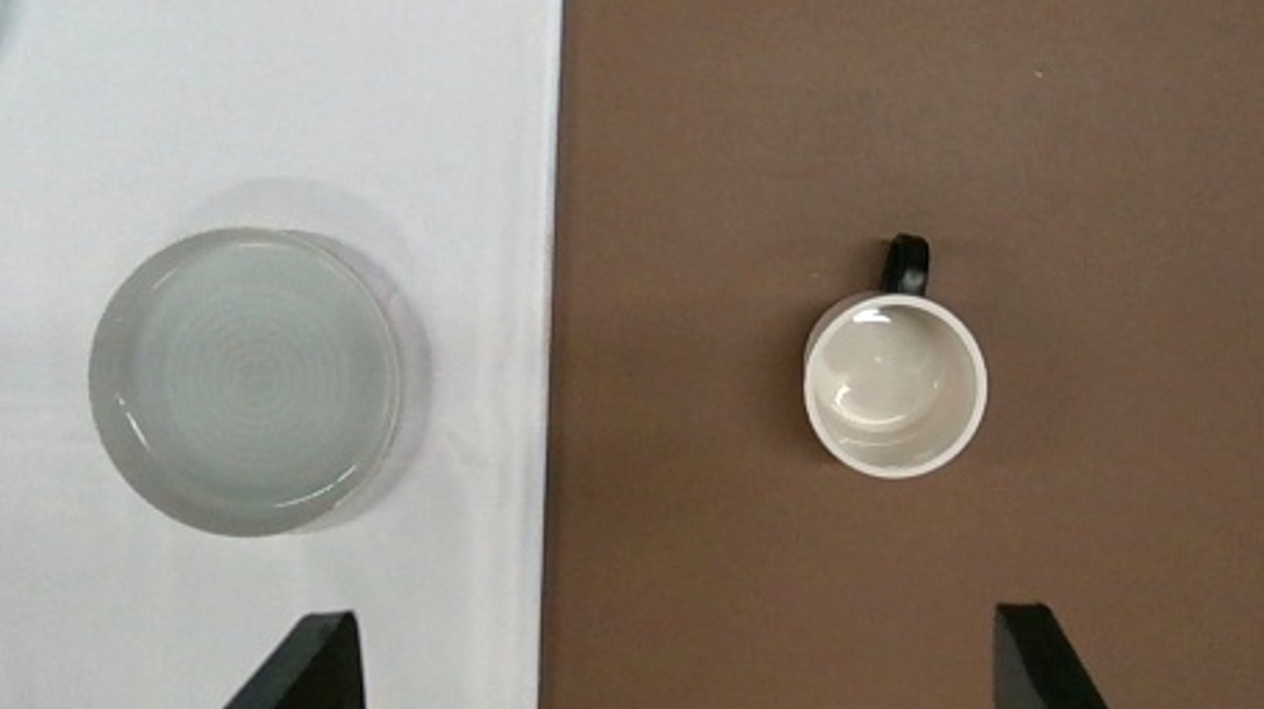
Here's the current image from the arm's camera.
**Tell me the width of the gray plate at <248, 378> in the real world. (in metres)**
0.192 metres

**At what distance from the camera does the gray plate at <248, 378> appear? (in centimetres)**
About 63.4 centimetres from the camera.

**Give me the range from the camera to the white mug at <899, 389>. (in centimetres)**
Around 62.6 centimetres.

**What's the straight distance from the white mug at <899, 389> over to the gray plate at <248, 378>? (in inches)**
Estimated: 15.2 inches.

